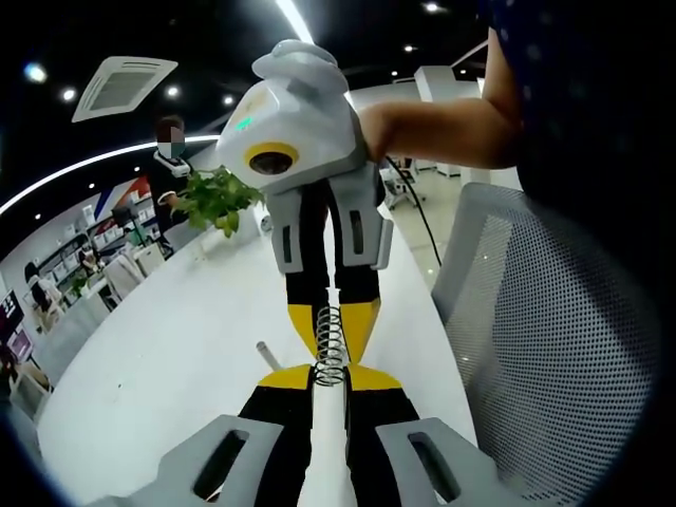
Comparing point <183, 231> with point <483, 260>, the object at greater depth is point <183, 231>.
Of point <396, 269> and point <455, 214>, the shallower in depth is point <455, 214>.
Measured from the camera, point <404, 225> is 251.6 centimeters away.
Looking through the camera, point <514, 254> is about 16.7 centimeters away.
